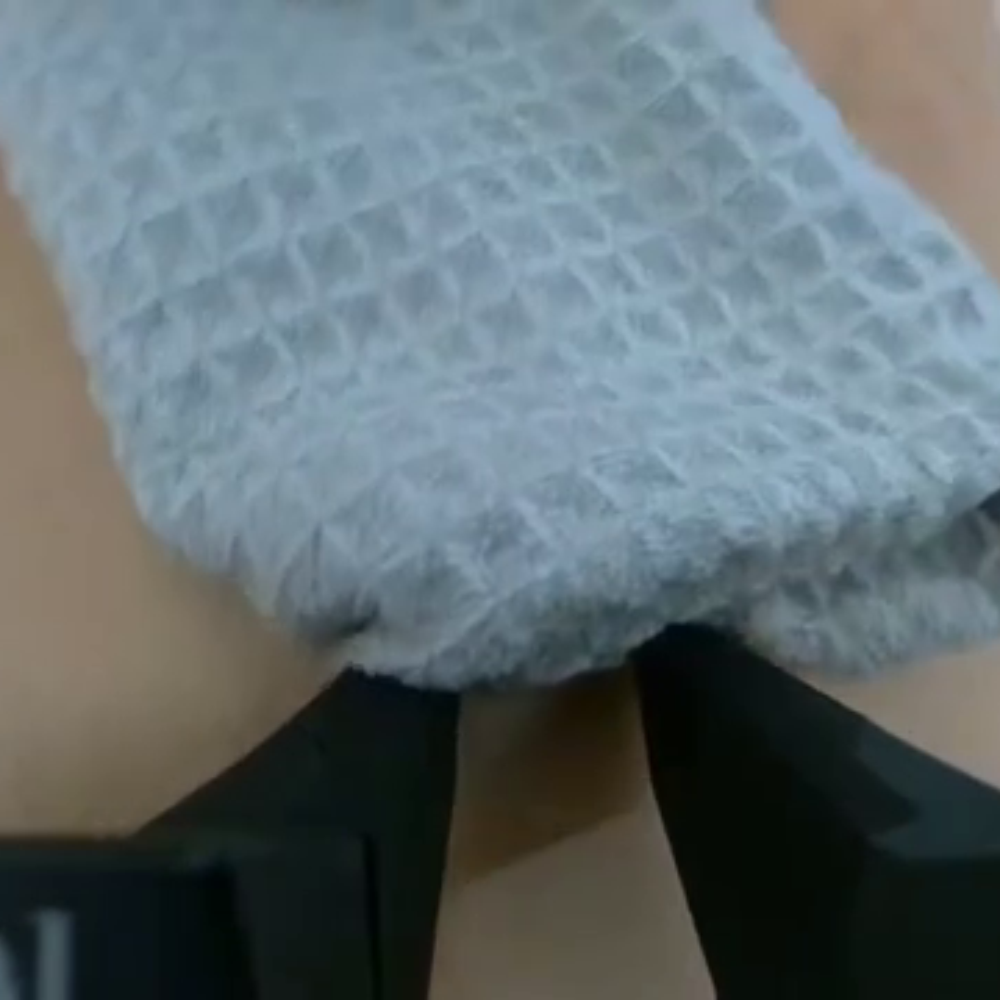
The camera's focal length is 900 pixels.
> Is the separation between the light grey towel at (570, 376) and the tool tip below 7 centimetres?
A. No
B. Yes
B
